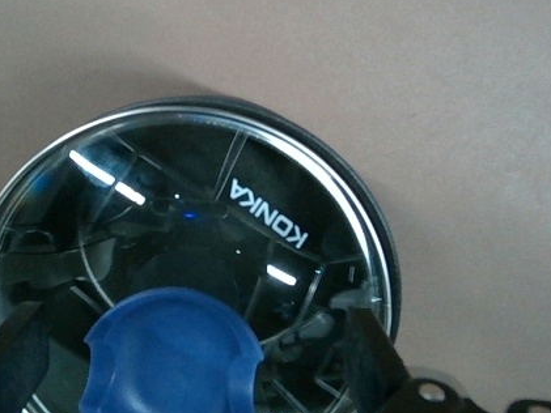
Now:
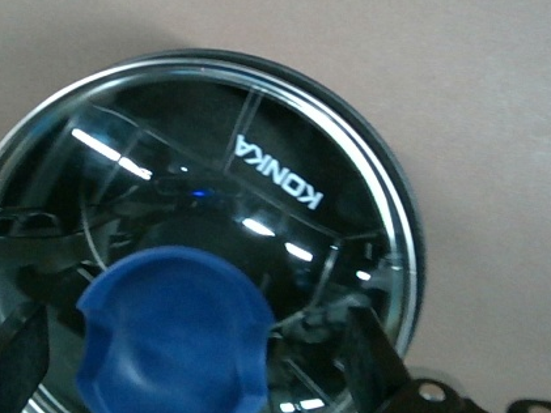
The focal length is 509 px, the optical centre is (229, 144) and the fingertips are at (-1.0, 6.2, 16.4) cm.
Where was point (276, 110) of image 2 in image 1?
[268, 152]
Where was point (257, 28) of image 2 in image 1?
[250, 64]
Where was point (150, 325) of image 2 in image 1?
[150, 357]
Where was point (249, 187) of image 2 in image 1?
[237, 214]
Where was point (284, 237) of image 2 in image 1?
[270, 262]
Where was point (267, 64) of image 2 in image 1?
[261, 113]
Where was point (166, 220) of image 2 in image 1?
[162, 250]
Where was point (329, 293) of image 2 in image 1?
[311, 314]
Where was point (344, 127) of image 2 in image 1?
[330, 172]
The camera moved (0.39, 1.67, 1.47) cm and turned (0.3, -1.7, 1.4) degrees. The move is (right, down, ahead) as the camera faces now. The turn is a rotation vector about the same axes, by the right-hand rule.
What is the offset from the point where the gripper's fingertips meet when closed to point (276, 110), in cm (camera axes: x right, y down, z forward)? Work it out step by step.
Same point in image 1: (268, 152)
Lens distortion: small
Without the rotation = (268, 152) rotated by (-0.3, 1.7, -1.4) degrees = (283, 154)
Disparity in y = 154 − 110 = 44 px
Pixels from centre = 154 − 144 = 10 px
Depth = (focal length × move down − pixels from centre × move ahead) ÷ disparity = (509 × 1.67 − 10 × 1.47) ÷ 44 = (850.03 − 14.7) ÷ 44 = 835.33 ÷ 44 = 19.0 cm
Right of the camera = (x − centre x) × depth ÷ focal length = (276 − 229) × 19.0 ÷ 509 = 1.8 cm
Down from the camera = (y − centre y) × depth ÷ focal length = (110 − 144) × 19.0 ÷ 509 = -1.3 cm
From the fingertips = (right, down, depth) − fingertips = (1.8, -1.3, 19.0) − (-1.0, 6.2, 16.4) = (2.8, -7.5, 2.6) cm
Would closing now pinch that exact spot? no
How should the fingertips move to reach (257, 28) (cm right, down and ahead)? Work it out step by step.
Same point in image 1: (250, 64)
Lens distortion: small
Without the rotation = (250, 64) rotated by (-0.3, 1.7, -1.4) degrees = (263, 66)
Disparity in y = 66 − 28 = 38 px
Pixels from centre = 66 − 144 = -78 px
Depth = (focal length × move down − pixels from centre × move ahead) ÷ disparity = (509 × 1.67 − (-78) × 1.47) ÷ 38 = (850.03 − (-114.66)) ÷ 38 = 964.69 ÷ 38 = 25.4 cm
Right of the camera = (x − centre x) × depth ÷ focal length = (257 − 229) × 25.4 ÷ 509 = 1.4 cm
Down from the camera = (y − centre y) × depth ÷ focal length = (28 − 144) × 25.4 ÷ 509 = -5.8 cm
From the fingertips = (right, down, depth) − fingertips = (1.4, -5.8, 25.4) − (-1.0, 6.2, 16.4) = (2.4, -12.0, 9.0) cm
Would closing now pinch that exact spot? no
